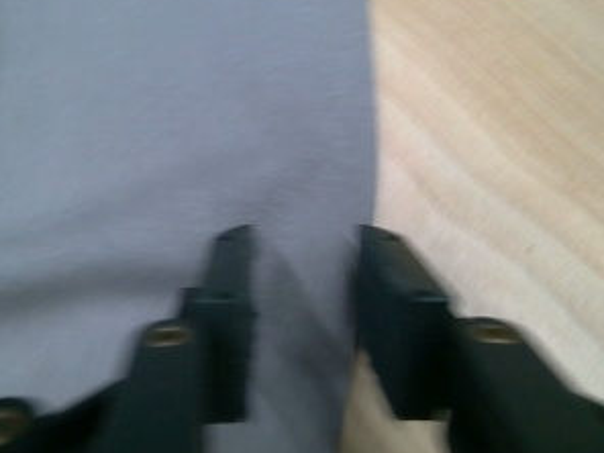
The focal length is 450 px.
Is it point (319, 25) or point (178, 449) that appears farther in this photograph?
point (319, 25)

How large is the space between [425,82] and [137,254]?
0.357 feet

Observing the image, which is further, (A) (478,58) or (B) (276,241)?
(A) (478,58)

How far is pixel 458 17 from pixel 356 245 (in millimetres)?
101

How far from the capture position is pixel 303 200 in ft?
0.386

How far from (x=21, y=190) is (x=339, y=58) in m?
0.104

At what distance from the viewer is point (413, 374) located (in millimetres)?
75

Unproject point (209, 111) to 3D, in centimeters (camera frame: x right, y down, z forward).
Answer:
(-2.9, -3.5, 13.4)

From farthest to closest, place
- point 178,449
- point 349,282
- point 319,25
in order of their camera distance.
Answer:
1. point 319,25
2. point 349,282
3. point 178,449

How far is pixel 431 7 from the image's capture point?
6.30 inches

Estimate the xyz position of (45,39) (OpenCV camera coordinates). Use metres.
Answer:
(-0.089, -0.065, 0.148)

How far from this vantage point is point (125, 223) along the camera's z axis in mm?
114

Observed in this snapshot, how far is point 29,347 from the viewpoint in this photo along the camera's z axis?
10.3 centimetres

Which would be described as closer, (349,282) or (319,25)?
(349,282)

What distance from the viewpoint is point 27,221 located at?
0.116 m

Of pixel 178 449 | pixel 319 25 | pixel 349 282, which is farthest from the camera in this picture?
pixel 319 25

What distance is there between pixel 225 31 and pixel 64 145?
0.065m

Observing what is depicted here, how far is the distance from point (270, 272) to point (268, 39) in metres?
0.082

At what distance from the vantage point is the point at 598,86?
0.154 metres

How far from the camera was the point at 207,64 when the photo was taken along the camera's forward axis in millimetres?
143

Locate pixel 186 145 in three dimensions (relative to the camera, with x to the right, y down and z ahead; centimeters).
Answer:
(-3.4, -2.3, 12.7)

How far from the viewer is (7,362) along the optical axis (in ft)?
0.331

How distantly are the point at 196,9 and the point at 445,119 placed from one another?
0.310 feet
